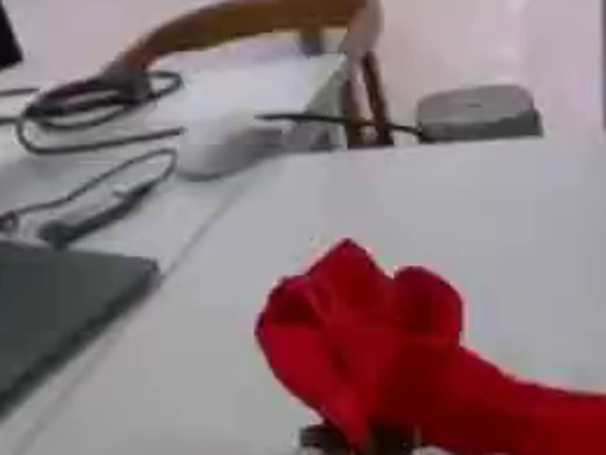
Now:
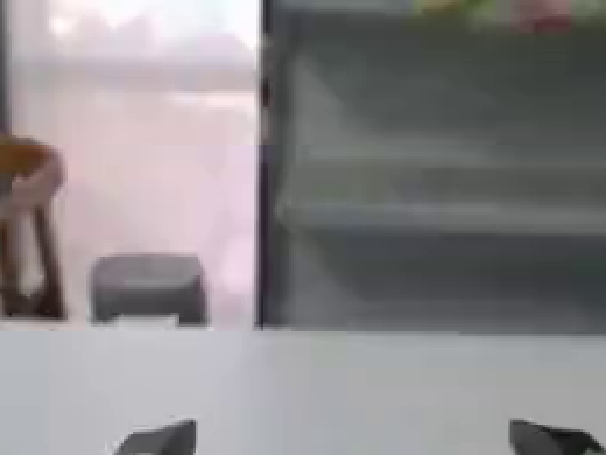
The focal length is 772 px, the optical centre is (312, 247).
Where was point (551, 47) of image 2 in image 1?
out of view
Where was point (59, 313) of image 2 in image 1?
hidden
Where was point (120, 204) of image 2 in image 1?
[431, 42]
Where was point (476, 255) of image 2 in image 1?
out of view
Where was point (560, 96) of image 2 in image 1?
out of view
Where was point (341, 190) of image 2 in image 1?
out of view
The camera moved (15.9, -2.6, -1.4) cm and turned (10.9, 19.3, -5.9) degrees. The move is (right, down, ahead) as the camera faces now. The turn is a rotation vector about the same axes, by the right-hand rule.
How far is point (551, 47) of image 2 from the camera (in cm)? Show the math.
Same point in image 1: out of view, so can't triangulate
Depth by eye: about 161.4 cm
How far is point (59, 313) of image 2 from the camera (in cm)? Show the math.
Same point in image 1: hidden, so can't triangulate
Depth by eye: about 165.5 cm
